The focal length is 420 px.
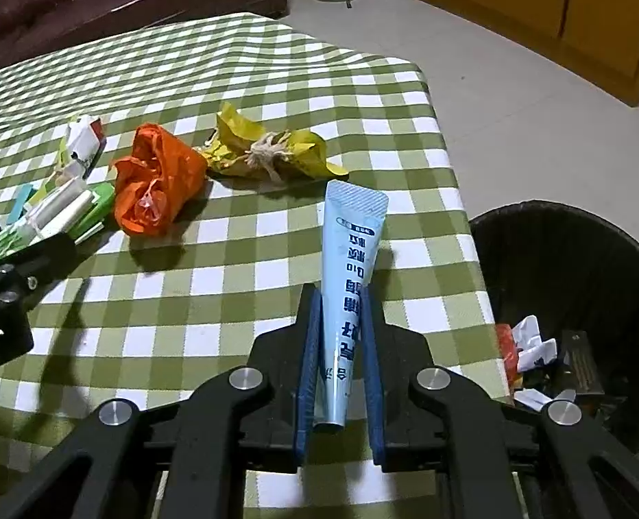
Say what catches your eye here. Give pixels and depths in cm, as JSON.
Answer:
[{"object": "checked table", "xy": [232, 300], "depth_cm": 14.7}, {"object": "black bin", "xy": [637, 273], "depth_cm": 23.8}, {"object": "blue tube", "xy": [352, 273], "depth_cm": 10.6}]

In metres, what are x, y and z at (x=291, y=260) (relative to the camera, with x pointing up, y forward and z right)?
(0.000, 0.153, -0.010)

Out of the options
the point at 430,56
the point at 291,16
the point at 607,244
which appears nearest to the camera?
the point at 607,244

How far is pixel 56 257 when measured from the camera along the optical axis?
13.1 centimetres

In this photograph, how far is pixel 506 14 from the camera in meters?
1.181

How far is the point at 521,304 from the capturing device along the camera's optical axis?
0.311m

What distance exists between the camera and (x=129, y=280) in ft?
0.518

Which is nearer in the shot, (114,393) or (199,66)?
(114,393)

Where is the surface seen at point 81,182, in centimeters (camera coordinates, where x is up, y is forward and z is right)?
(3.1, 16.8, -10.8)

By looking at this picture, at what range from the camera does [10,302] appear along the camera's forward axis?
92 millimetres

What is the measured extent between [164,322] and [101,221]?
6.2 cm

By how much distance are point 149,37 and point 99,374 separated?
358mm

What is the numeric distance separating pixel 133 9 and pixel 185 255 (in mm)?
1533

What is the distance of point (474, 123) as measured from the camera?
0.995m

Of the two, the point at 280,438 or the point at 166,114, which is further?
the point at 166,114

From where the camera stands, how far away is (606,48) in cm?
91.5

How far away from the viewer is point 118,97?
27.3cm

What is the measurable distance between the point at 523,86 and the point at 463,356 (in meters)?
1.218
